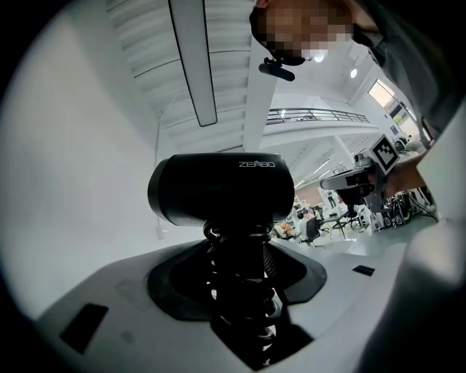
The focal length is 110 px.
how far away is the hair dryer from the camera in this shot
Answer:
Approx. 9.6 centimetres
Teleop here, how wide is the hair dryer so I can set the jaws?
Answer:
Approx. 6.7 centimetres
